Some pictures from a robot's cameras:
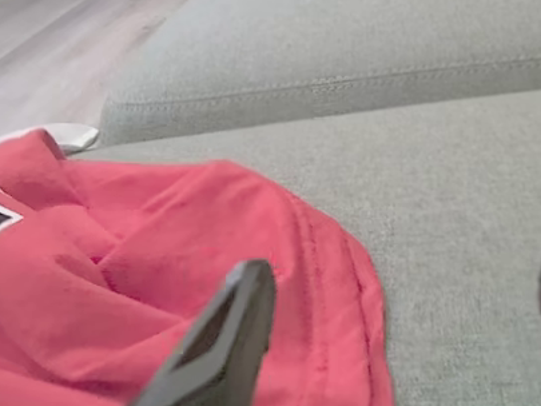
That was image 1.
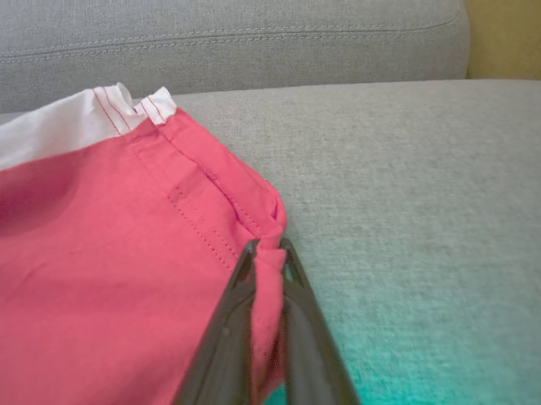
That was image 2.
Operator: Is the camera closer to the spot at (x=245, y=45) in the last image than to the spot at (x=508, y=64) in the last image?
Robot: yes
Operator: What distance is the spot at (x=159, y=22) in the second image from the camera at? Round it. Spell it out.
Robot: twenty-seven centimetres
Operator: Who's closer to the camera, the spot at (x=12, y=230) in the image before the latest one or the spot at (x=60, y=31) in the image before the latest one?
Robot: the spot at (x=12, y=230) in the image before the latest one
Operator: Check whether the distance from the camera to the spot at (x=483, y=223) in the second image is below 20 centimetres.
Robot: yes
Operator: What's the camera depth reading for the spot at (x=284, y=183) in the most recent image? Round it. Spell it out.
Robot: twelve centimetres
